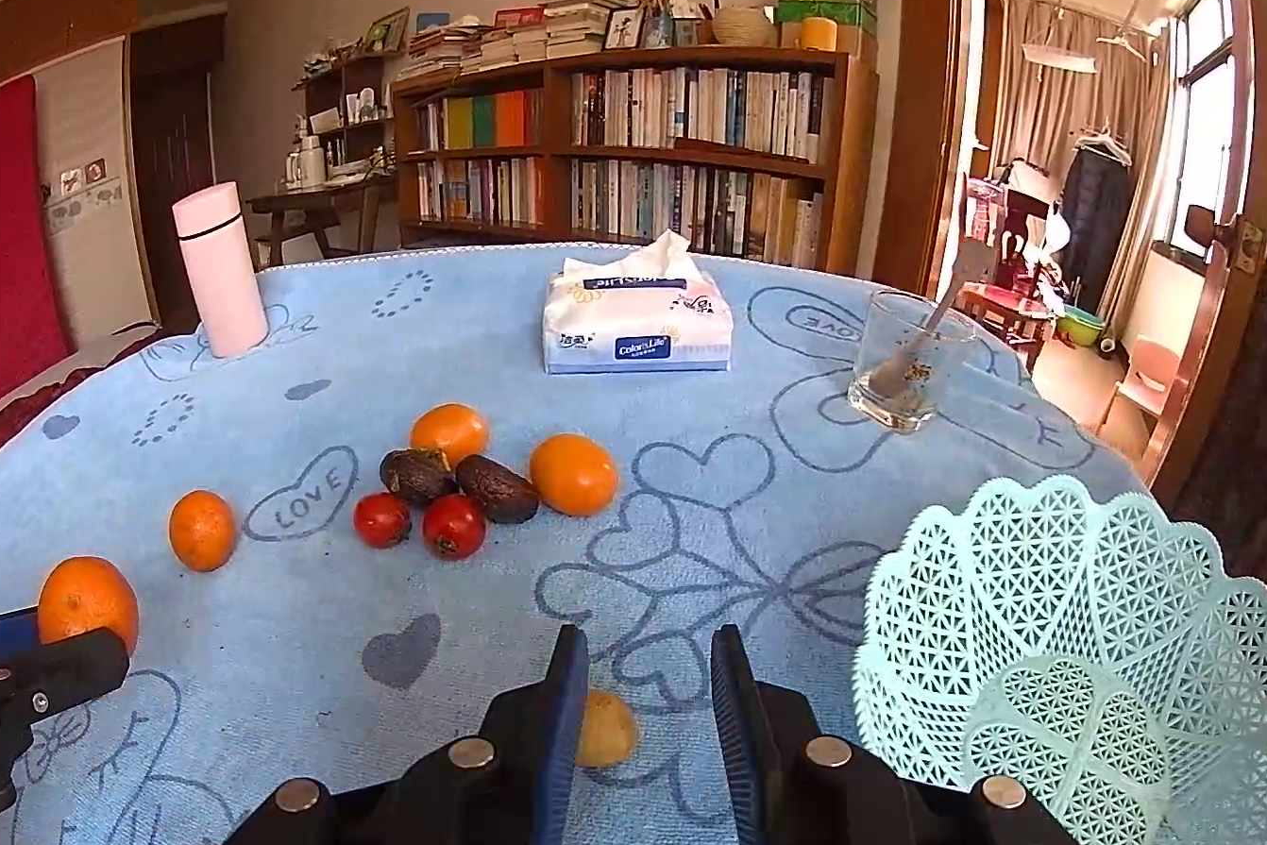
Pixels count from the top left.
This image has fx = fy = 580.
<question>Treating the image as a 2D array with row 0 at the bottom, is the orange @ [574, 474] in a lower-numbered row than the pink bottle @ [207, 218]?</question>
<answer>Yes.</answer>
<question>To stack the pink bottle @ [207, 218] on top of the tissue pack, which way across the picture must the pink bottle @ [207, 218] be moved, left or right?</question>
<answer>Right.</answer>
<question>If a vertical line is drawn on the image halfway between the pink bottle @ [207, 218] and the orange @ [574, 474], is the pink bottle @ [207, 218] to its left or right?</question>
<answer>Left.</answer>
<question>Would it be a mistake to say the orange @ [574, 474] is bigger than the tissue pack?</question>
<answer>Yes.</answer>
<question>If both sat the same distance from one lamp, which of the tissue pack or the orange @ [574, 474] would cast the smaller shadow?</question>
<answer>The orange.</answer>
